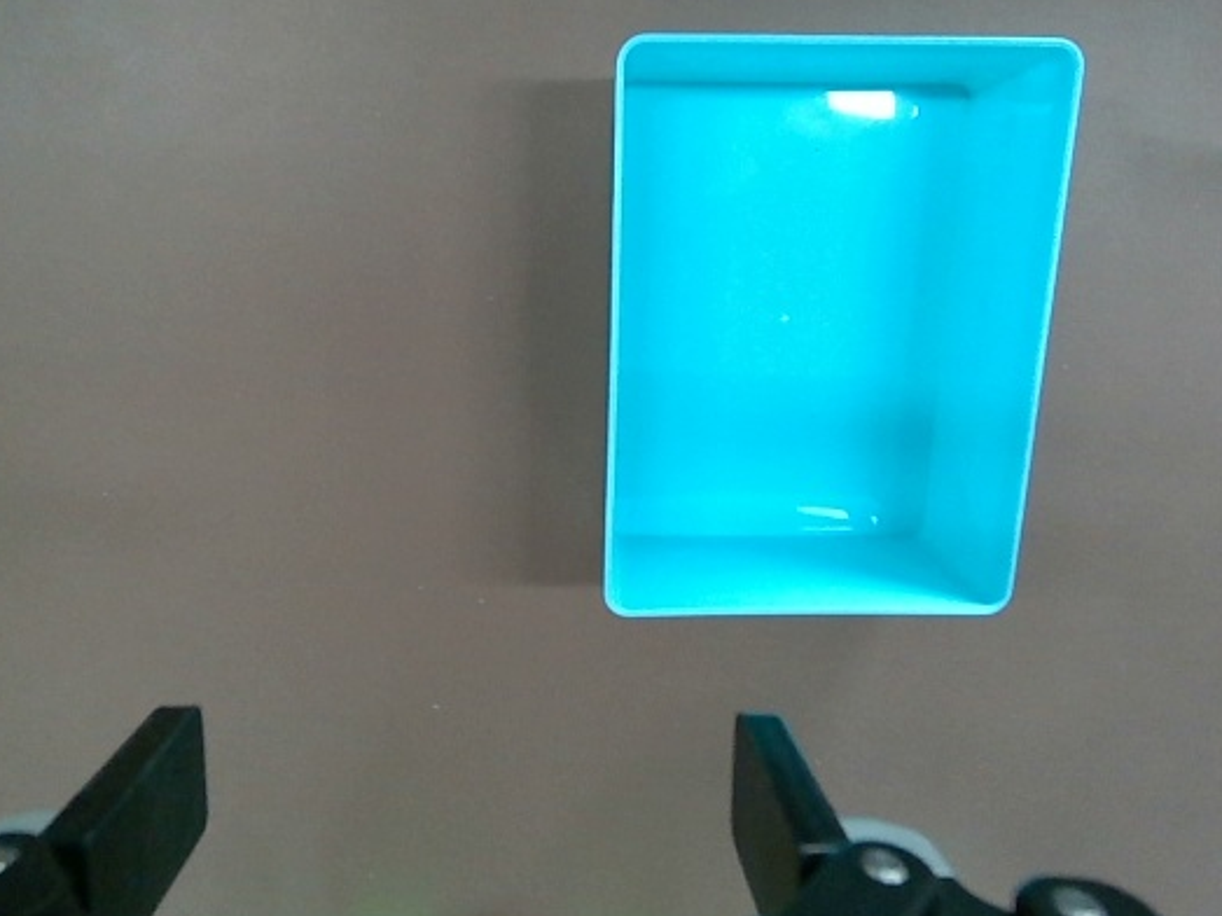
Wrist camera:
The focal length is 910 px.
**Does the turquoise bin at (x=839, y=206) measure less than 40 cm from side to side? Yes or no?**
Yes.

